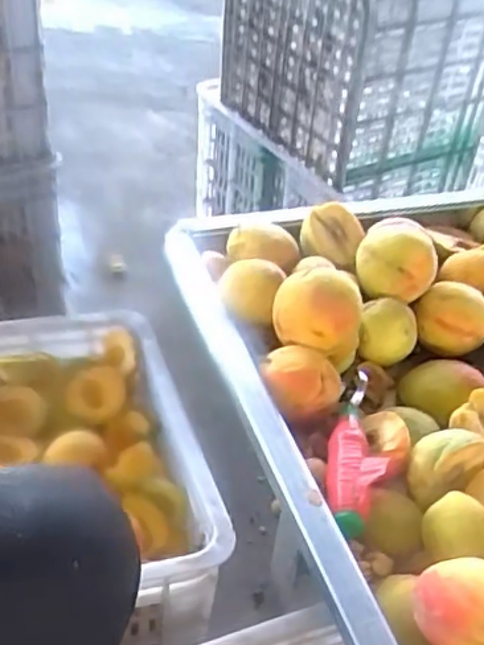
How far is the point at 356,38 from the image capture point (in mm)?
1085

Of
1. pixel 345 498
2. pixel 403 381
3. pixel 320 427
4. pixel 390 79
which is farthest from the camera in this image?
pixel 390 79

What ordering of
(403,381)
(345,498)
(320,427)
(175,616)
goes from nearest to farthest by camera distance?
(345,498) < (320,427) < (403,381) < (175,616)

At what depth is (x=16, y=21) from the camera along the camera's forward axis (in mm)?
1047

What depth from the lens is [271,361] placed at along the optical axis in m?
0.53

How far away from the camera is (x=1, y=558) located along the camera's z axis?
0.36 m

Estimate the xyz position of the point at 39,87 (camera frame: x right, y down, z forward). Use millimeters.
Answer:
(-284, -321, 1110)

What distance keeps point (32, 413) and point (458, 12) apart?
0.84 m

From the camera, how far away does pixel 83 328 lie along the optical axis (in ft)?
2.68

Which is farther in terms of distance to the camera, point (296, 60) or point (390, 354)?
point (296, 60)

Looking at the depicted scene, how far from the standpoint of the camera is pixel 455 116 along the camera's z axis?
1265 mm

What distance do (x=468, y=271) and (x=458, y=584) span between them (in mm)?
345

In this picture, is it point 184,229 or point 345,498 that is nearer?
point 345,498

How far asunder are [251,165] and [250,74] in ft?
0.46

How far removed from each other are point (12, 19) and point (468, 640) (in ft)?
3.16

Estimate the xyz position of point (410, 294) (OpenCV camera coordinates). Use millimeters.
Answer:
(137, -21, 625)

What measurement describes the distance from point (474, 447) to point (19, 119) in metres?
0.87

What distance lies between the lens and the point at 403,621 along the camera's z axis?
15.74 inches

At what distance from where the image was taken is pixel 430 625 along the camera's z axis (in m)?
0.38

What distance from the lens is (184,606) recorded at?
65.6 cm

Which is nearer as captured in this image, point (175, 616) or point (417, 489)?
point (417, 489)

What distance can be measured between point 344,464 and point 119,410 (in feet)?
1.31

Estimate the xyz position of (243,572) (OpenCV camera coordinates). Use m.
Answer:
(0.003, 0.325, 0.936)
